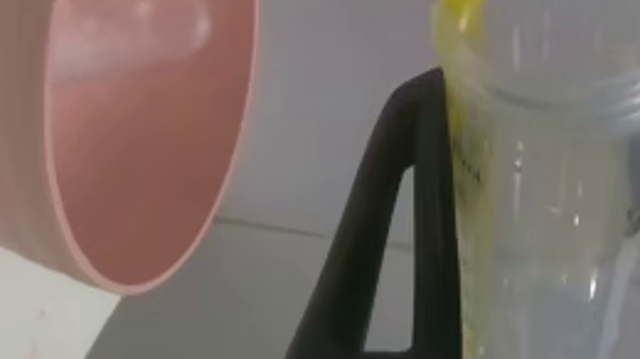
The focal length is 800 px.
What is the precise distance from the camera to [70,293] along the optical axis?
373 mm

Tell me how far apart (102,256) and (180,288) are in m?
0.27

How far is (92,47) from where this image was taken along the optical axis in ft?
0.97

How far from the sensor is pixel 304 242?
48.3 cm

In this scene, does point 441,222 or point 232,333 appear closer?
point 441,222

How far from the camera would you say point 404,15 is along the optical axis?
0.36 meters

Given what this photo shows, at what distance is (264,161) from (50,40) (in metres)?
0.25

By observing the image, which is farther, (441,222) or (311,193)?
(311,193)

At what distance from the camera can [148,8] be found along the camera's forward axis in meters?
0.31

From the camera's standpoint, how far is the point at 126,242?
11.23 inches

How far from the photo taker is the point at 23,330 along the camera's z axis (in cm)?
34.5

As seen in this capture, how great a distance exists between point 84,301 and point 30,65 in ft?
0.68

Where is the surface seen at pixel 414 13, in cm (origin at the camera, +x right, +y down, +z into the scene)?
(4.4, -7.5, 35.7)

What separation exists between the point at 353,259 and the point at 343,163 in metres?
0.34

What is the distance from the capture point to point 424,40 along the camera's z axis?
0.37 metres

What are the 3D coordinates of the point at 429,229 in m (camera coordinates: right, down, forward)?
(0.013, 0.006, 0.095)
